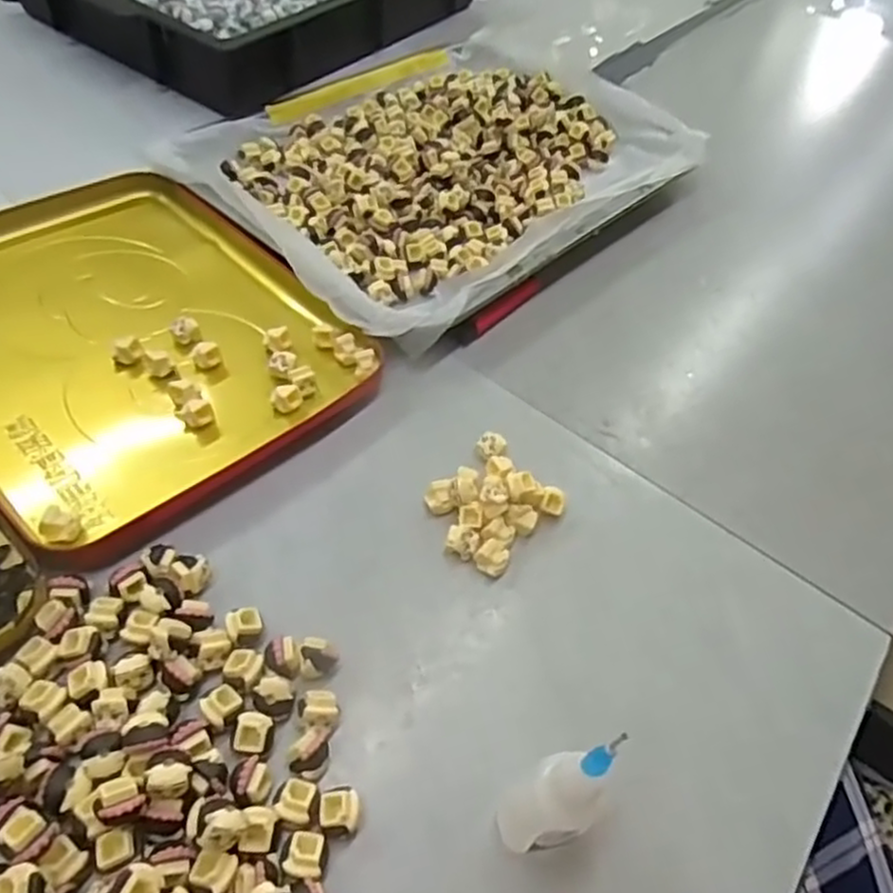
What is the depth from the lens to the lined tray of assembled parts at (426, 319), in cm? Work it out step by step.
Opposite edges: (159, 165), (704, 135)
True size parallel to the image plane ≈ 40.5 cm
Size in pixels = √((704 - 159)² + (165 - 135)²) = 546 px
Focal length ≈ 720 px
Distance from the camera = focal length · true size / size in pixels = 720 · 40.5 / 546 = 53.4 cm
